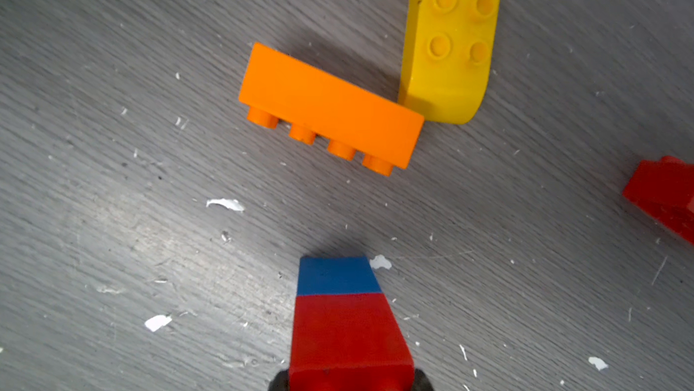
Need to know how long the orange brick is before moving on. 6.0cm.
